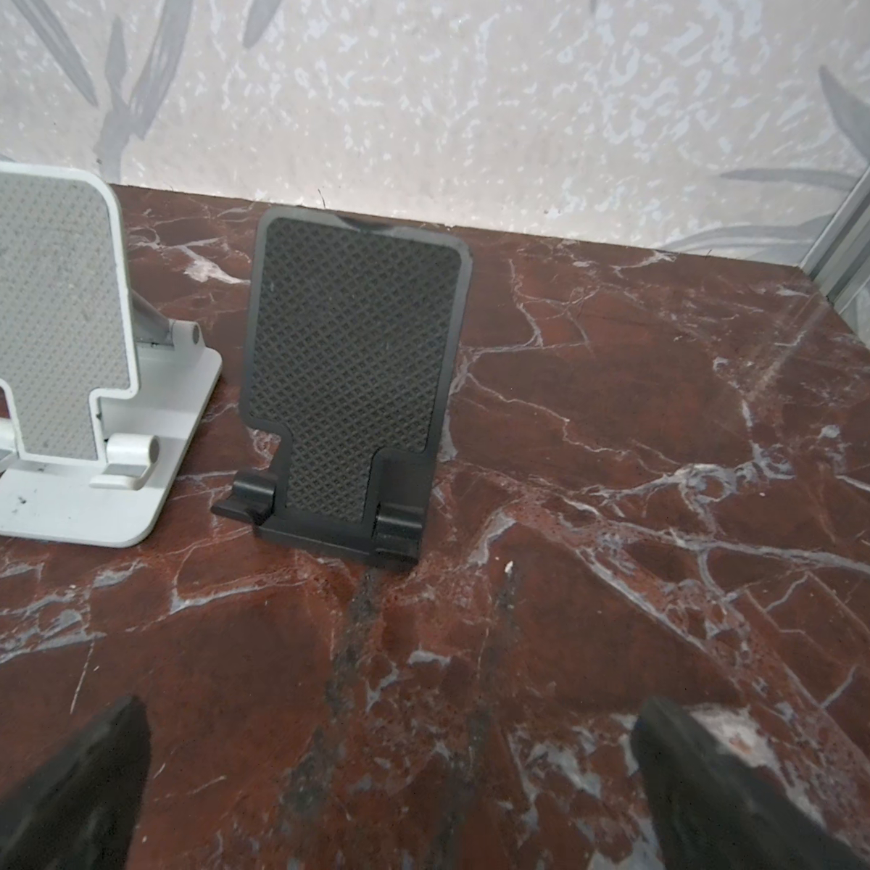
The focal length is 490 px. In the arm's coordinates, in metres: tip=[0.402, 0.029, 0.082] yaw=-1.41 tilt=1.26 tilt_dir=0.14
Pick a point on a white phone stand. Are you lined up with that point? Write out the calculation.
White phone stand: at (106, 373)
Where the gripper would land if lowered straight down: (375, 806)
Offset right in the picture ≈ -0.100 m
Offset up in the picture ≈ 0.105 m
Picture right, in the arm's axes = (cos(yaw), sin(yaw)) = (cos(-1.41), sin(-1.41)) = (0.160, -0.987)
Picture up, in the arm's axes = (-sin(yaw), cos(yaw)) = (0.987, 0.160)
Move = offset right × picture right + offset up × picture up = -0.100 × (0.160, -0.987) + 0.105 × (0.987, 0.160) = (0.088, 0.116) m
Target = tip + move = (0.402, 0.029) + (0.088, 0.116) = (0.490, 0.145) m
Distance to move = √(0.088² + 0.116²) = 0.146 m
Lined up (within 0.02 m)? 0.146 ≥ 0.02, so no
